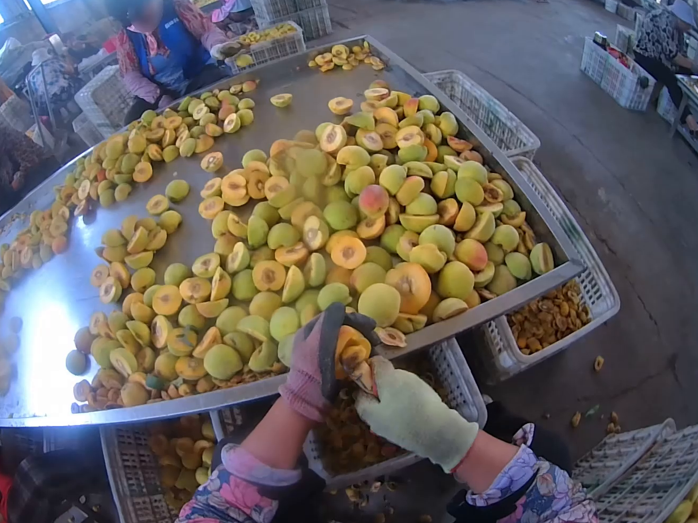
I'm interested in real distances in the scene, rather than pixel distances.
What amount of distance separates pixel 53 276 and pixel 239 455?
0.892 m

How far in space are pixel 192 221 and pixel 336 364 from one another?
55.5 cm

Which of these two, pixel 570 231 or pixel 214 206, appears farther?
pixel 570 231

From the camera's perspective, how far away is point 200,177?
30.50 inches

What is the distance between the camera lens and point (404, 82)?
894mm

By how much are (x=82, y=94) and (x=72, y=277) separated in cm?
149.9

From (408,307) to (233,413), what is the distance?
20.28 inches

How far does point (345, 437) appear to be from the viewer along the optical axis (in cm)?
66.8

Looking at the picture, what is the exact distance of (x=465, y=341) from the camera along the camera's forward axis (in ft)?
2.733

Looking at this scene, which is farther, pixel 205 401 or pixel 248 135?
pixel 248 135

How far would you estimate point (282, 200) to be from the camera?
24.53 inches

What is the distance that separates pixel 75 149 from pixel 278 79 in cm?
236.6

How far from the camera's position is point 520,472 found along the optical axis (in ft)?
0.821

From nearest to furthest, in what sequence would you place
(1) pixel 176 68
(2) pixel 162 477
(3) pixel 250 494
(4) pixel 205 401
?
1. (3) pixel 250 494
2. (4) pixel 205 401
3. (2) pixel 162 477
4. (1) pixel 176 68

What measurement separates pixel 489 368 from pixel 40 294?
1.353m

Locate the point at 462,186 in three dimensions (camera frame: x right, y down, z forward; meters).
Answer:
(0.214, -0.138, 0.570)

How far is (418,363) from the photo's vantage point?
77.3 centimetres

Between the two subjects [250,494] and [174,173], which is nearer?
[250,494]

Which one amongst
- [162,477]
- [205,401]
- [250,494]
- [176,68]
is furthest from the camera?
[176,68]

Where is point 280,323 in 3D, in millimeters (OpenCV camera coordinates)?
(-100, 92, 468)

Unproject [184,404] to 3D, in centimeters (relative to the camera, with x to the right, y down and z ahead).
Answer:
(-24.8, 22.6, 42.3)

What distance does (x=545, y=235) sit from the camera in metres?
0.534

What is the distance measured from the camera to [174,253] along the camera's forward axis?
672 millimetres
